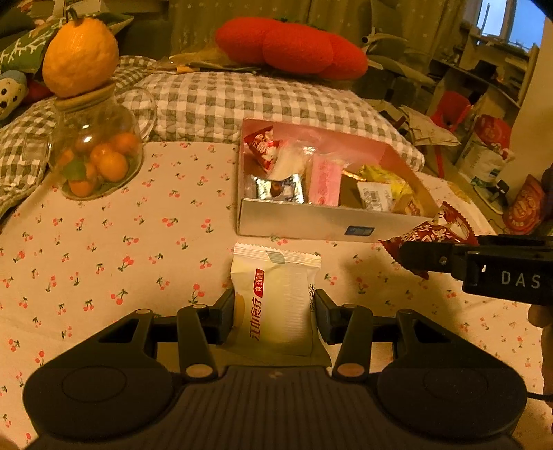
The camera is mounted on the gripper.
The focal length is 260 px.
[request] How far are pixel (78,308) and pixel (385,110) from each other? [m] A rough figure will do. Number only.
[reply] 2.10
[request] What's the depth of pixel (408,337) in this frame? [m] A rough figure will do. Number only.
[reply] 0.07
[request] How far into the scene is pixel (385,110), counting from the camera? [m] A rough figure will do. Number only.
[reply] 1.69
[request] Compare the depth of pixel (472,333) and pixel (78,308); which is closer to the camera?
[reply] pixel (78,308)
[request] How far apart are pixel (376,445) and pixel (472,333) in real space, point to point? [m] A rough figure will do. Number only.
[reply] 0.28
